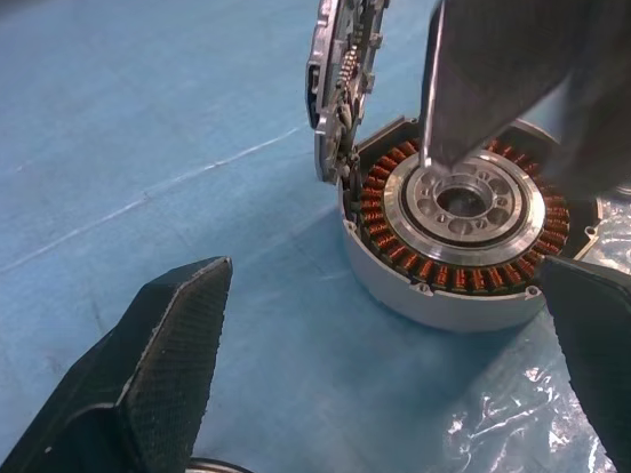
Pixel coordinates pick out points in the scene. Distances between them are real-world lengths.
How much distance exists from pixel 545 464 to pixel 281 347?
92mm

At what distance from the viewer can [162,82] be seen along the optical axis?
0.283 meters

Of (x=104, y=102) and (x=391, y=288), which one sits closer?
(x=391, y=288)

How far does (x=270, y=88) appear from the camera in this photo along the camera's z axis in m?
0.267

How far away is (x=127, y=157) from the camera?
241 mm

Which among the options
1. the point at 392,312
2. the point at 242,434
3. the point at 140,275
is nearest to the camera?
the point at 242,434

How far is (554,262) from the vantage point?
0.091 meters

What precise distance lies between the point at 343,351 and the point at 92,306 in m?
0.104

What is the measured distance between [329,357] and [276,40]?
22.7 centimetres

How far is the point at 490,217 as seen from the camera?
0.162m

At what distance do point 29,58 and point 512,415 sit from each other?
0.371m

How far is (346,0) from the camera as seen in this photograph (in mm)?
116

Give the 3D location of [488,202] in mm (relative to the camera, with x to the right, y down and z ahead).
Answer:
(66, -13, 169)

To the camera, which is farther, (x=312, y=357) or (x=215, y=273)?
(x=312, y=357)

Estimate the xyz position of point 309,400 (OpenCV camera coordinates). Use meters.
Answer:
(-0.002, 0.055, 0.151)

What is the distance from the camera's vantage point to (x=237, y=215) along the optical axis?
0.207 m

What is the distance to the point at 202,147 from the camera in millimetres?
239

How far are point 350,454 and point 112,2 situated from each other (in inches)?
15.18

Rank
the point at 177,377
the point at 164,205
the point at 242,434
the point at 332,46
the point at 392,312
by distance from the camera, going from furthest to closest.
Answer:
the point at 164,205 > the point at 392,312 > the point at 242,434 > the point at 332,46 > the point at 177,377

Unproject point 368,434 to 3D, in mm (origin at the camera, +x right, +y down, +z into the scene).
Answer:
(17, 63, 142)

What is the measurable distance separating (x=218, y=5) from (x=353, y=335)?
29.2 centimetres

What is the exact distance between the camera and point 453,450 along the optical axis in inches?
5.37

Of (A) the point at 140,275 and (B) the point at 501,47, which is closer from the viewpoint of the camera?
(B) the point at 501,47
